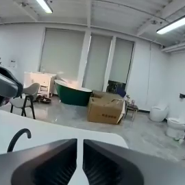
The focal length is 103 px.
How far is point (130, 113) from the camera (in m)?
3.438
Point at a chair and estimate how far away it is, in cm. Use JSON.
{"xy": [28, 98], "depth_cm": 168.7}
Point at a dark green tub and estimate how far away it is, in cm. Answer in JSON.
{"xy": [74, 92], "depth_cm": 330.6}
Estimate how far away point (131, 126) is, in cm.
249.2
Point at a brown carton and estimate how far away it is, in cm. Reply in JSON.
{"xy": [105, 108], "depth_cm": 235.8}
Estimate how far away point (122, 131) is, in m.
2.209
